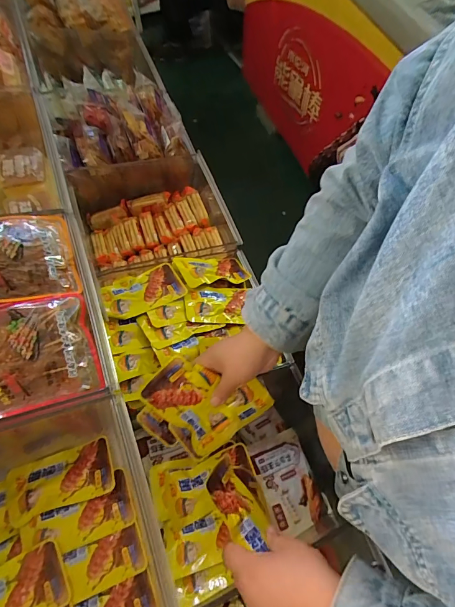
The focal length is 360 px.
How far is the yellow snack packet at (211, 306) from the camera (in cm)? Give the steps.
Opposite edges: (184, 305), (243, 305)
Actual span ≈ 10.5 cm
Span in the image = 243 - 184 = 59 px
Depth = focal length × actual span / span in the image = 360 × 10.5 / 59 = 64.1 cm
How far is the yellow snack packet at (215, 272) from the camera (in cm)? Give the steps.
Opposite edges: (178, 272), (248, 273)
Actual span ≈ 12.8 cm
Span in the image = √((248 - 178)² + (273 - 272)²) = 70 px
Depth = focal length × actual span / span in the image = 360 × 12.8 / 70 = 65.8 cm
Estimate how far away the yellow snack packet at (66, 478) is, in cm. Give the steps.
Opposite edges: (6, 504), (111, 461)
Actual span ≈ 15.0 cm
Span in the image = √((111 - 6)² + (504 - 461)²) = 113 px
Depth = focal length × actual span / span in the image = 360 × 15.0 / 113 = 47.8 cm
